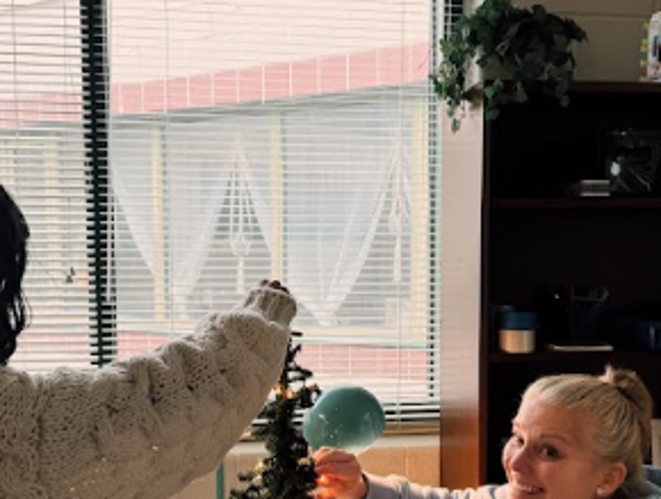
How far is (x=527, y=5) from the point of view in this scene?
8.46 feet

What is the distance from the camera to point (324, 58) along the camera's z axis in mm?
2723

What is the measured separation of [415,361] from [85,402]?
1.53 metres

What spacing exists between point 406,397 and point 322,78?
84 centimetres

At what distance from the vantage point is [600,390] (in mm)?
1668

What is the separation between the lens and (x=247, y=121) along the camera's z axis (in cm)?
268

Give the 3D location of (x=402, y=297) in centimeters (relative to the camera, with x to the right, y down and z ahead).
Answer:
(18, 12, 276)

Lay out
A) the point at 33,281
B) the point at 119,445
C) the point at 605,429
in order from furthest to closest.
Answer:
1. the point at 33,281
2. the point at 605,429
3. the point at 119,445

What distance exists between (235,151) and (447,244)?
1.86 ft

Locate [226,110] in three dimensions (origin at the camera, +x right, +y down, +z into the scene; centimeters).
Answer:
(-25, -34, 266)

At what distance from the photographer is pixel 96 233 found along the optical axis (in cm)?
261

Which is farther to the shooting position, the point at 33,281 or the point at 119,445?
the point at 33,281

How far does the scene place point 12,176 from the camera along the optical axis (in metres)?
2.57

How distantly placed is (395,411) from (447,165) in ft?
2.10

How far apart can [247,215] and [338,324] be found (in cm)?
36

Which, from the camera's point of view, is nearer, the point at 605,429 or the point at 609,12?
the point at 605,429

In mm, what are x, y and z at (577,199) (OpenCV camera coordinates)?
(541, -108, 2361)

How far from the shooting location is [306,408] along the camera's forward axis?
182cm

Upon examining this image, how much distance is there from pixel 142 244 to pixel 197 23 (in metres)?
0.55

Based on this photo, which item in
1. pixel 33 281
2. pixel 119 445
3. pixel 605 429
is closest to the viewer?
pixel 119 445

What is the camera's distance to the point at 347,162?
107 inches

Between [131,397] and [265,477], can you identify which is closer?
[131,397]

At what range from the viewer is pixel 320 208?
271 cm
